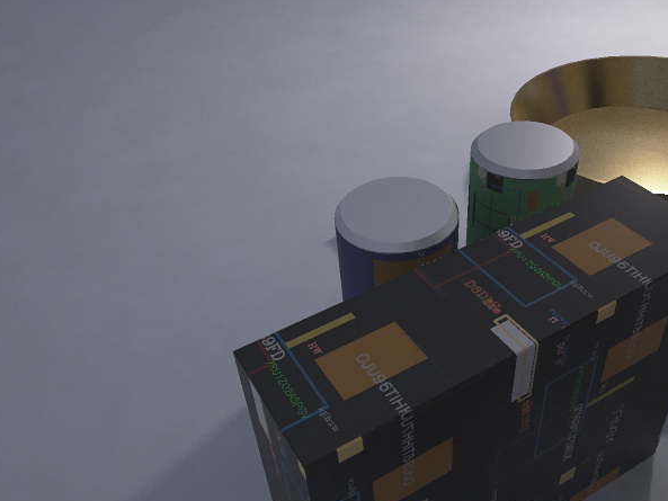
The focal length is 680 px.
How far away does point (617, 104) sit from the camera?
0.68 metres

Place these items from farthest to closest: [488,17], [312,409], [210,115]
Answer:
[488,17]
[210,115]
[312,409]

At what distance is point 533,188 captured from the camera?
1.322 ft

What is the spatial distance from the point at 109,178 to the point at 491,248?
47.3cm

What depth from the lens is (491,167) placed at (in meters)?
0.41

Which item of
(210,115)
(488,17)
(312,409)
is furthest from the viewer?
(488,17)

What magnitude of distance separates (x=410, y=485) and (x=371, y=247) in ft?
0.50

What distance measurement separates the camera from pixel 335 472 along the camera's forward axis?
228mm

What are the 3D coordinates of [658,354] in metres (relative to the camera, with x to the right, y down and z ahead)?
(0.148, 0.047, 0.310)

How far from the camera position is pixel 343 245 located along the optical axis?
398mm

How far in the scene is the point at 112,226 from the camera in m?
0.60

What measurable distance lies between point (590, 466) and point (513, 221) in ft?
0.49

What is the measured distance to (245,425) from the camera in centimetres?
42.5

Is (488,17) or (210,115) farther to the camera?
(488,17)

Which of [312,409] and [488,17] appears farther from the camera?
[488,17]

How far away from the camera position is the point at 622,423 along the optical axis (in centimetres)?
33.5

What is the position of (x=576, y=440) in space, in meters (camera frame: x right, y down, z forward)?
(0.113, 0.089, 0.317)

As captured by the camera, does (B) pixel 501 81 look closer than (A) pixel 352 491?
No

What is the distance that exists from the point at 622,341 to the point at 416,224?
0.452ft

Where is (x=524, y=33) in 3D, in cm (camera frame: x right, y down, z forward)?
(23.7, -27.1, 84.4)

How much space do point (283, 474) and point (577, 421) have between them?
13.6cm

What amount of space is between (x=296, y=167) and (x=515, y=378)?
1.403 feet

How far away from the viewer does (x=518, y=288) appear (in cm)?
27.2
